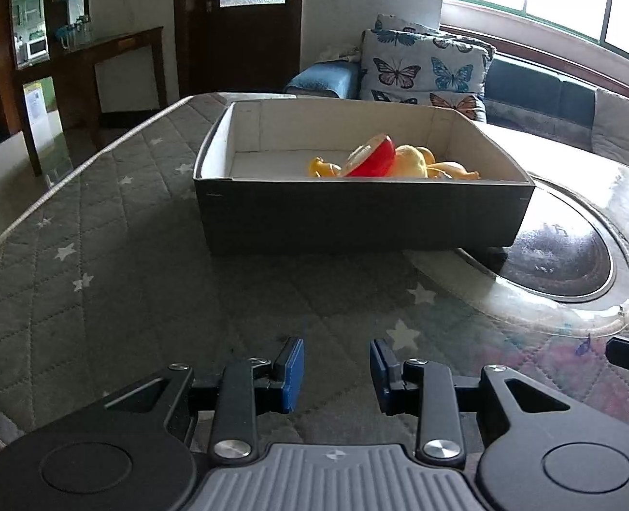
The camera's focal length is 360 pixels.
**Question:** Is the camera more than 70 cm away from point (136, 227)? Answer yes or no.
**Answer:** No

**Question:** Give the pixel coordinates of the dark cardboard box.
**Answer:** (359, 214)

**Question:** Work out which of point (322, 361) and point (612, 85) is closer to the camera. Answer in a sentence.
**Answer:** Of point (322, 361) and point (612, 85), the one in front from the camera's view is point (322, 361).

